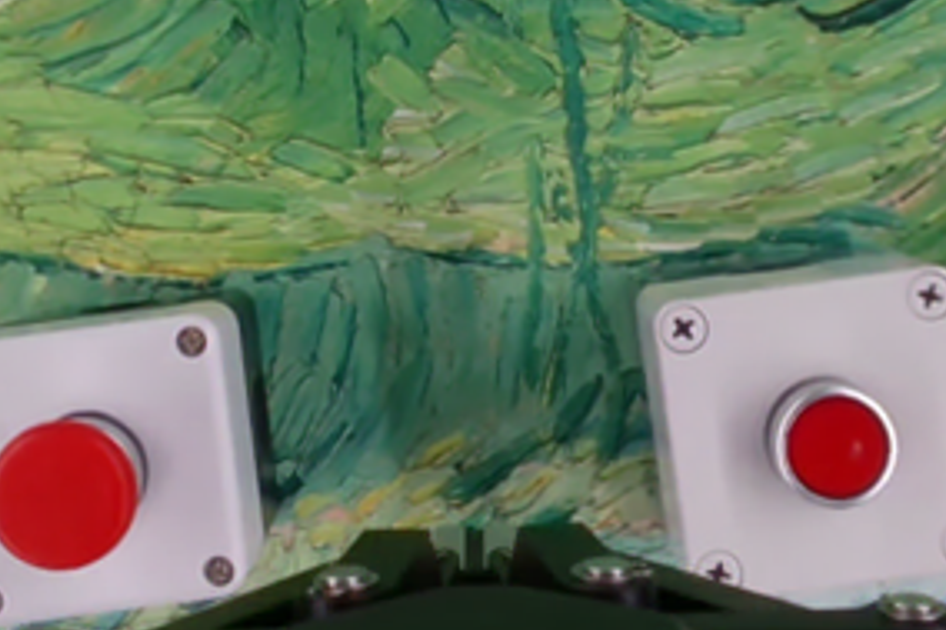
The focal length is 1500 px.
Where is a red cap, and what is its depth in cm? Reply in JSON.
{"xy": [61, 491], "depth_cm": 34.9}
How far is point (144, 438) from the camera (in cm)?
37.7
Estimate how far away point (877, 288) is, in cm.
36.3
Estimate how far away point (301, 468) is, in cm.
44.4
